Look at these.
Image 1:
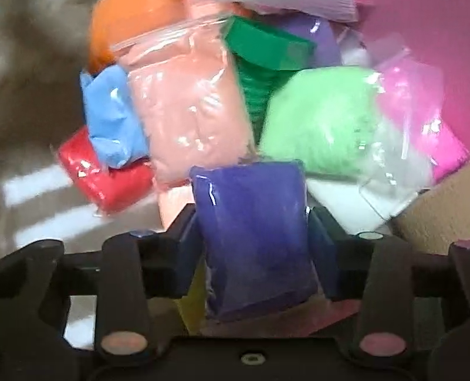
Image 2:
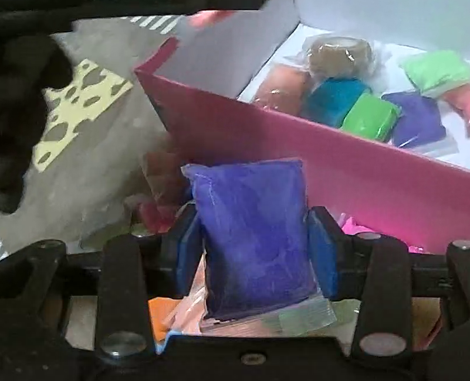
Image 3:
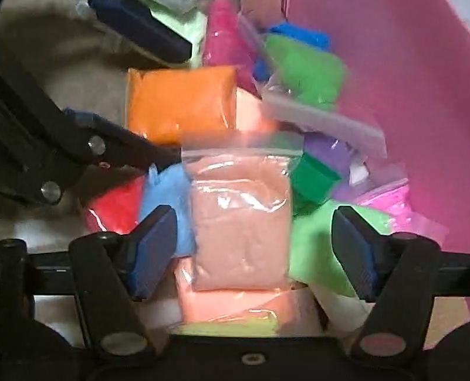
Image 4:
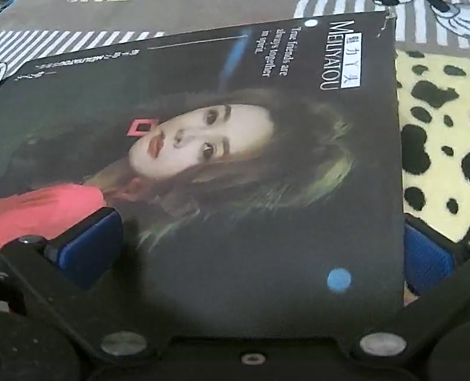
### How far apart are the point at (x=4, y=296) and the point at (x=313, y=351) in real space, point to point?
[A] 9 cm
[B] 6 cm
[B] 6 cm

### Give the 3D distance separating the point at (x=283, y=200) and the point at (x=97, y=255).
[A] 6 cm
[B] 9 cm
[A] 6 cm

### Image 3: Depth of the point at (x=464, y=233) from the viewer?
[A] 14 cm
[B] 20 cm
[B] 20 cm

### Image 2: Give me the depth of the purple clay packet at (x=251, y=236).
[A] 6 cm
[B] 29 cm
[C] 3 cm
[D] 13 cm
[D] 13 cm

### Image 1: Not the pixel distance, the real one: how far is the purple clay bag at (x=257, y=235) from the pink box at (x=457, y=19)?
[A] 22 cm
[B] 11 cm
[B] 11 cm

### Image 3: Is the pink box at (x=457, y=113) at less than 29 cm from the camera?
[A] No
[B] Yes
[B] Yes

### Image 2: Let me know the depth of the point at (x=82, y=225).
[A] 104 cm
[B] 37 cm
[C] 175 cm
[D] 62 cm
[B] 37 cm

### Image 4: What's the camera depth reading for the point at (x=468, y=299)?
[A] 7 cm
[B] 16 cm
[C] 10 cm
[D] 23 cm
[A] 7 cm

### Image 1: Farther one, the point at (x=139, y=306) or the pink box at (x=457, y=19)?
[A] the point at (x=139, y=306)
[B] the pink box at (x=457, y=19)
[B] the pink box at (x=457, y=19)

